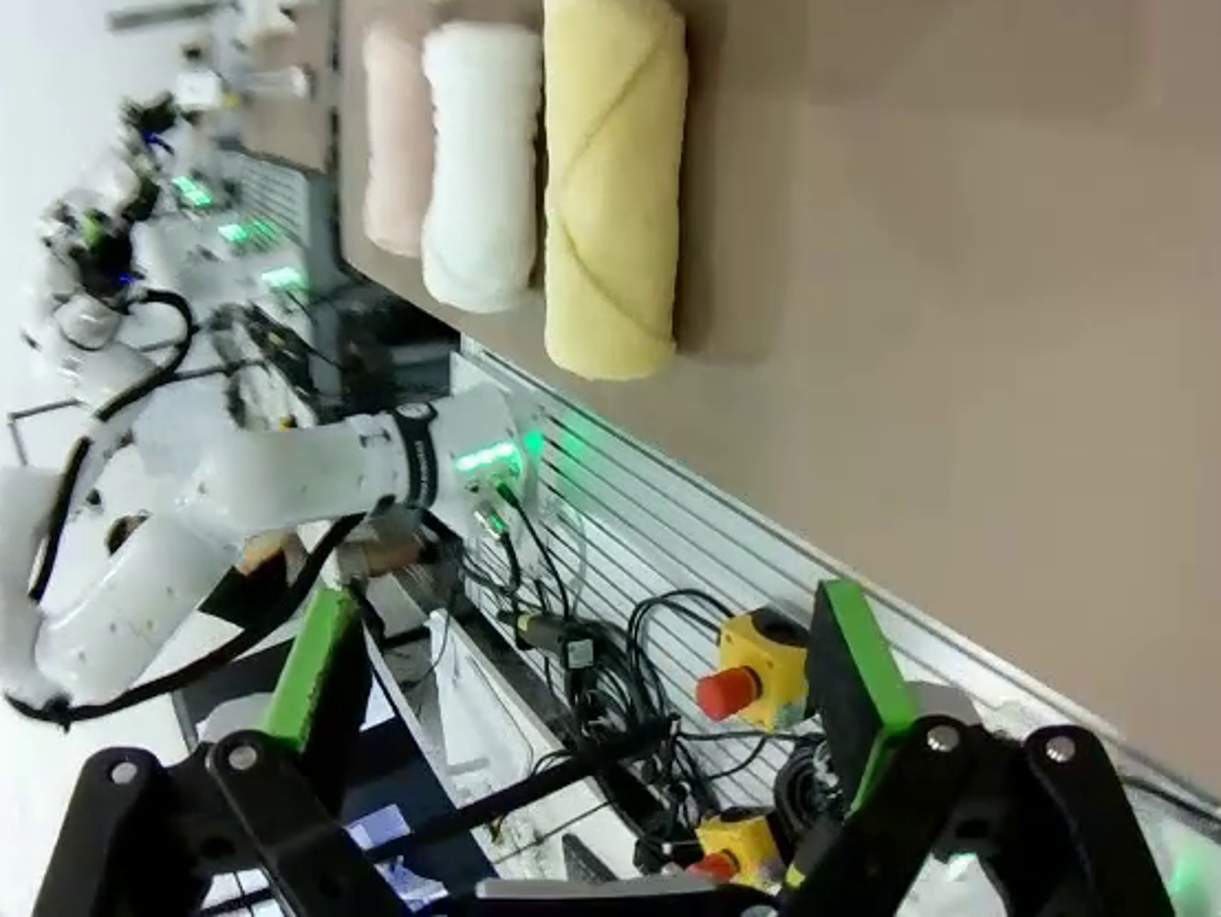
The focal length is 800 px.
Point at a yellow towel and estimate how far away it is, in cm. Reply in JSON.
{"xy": [613, 40], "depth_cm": 37.9}
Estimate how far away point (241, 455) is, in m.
0.771
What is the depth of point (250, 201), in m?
2.363
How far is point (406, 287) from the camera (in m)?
0.840
